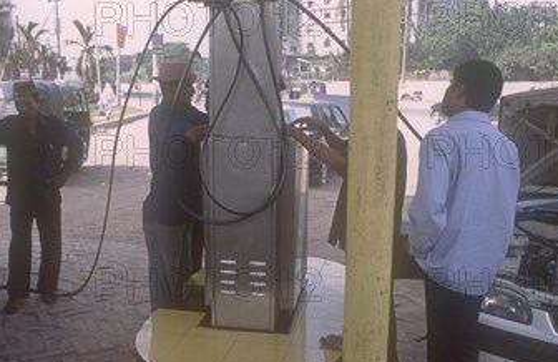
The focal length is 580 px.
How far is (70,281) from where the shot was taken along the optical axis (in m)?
5.94

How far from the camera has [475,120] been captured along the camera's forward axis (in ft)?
9.63

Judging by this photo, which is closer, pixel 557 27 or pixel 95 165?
pixel 95 165

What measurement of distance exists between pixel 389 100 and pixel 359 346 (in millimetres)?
1059

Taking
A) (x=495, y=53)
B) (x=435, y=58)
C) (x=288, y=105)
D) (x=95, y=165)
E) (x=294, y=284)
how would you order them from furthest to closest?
(x=435, y=58) > (x=495, y=53) > (x=95, y=165) > (x=288, y=105) > (x=294, y=284)

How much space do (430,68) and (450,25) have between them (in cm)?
539

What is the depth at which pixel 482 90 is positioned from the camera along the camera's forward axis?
296 centimetres

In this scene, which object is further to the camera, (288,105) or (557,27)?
(557,27)

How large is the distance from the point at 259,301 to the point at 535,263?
1.87 metres

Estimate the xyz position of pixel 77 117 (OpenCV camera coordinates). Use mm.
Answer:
(-4759, -1508, 13556)

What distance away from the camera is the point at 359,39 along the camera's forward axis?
2.35m

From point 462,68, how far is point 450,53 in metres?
36.9

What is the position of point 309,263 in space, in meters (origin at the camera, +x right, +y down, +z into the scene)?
(0.25, 0.67, 4.73)

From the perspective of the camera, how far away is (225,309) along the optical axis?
3478 millimetres

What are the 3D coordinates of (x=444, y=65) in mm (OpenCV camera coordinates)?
(10938, -7663, 39178)

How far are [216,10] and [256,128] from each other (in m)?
0.68

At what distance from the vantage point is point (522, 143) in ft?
14.5

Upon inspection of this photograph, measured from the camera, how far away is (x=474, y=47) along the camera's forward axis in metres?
31.9

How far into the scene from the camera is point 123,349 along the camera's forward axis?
446 centimetres

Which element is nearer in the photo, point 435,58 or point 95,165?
point 95,165

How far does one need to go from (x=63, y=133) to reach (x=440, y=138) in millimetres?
3495

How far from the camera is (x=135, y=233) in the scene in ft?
26.3

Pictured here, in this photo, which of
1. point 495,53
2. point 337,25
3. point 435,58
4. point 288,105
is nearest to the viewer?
point 337,25
